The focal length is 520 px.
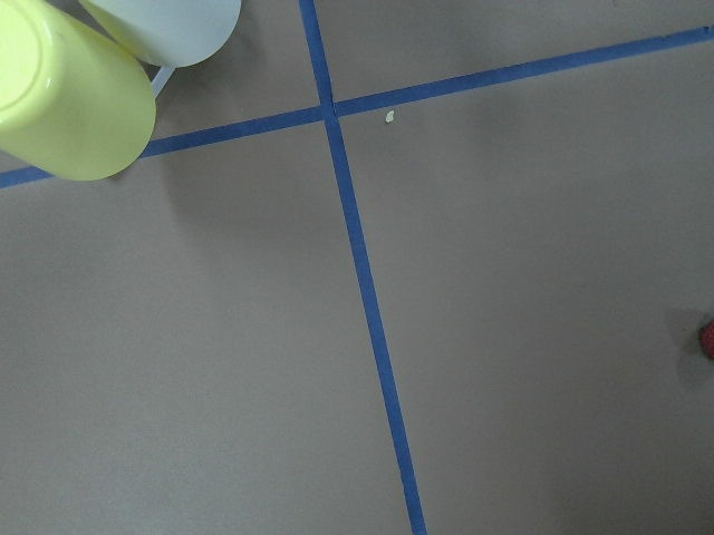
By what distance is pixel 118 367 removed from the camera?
349mm

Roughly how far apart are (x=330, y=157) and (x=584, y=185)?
6.82 inches

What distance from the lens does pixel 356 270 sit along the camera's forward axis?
351 millimetres

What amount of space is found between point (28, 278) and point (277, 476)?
0.701 feet

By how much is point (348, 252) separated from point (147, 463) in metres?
0.199

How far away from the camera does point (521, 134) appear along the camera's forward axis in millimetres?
350

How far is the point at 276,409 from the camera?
1.164ft

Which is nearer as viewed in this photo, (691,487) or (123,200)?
(123,200)

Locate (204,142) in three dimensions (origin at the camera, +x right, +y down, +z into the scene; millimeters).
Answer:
(-101, -85, 343)

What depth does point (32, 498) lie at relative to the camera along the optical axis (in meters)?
0.352

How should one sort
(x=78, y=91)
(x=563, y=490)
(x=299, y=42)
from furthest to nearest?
(x=563, y=490), (x=299, y=42), (x=78, y=91)

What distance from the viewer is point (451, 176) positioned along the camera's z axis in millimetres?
350

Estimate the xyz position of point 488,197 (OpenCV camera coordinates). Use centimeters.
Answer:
(8.8, -4.9, 35.2)

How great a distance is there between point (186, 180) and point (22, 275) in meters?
0.126

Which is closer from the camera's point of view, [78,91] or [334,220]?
[78,91]

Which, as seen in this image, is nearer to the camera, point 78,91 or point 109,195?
point 78,91

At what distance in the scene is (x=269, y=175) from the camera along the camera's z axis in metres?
0.346

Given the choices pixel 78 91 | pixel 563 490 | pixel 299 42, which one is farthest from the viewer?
pixel 563 490

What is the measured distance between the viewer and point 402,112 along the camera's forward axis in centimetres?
34.7

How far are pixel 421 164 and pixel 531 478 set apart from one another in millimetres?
232

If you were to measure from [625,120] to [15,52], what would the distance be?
348 millimetres

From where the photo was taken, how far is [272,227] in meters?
0.348

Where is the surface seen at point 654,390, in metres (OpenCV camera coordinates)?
(0.208, 0.084, 0.363)
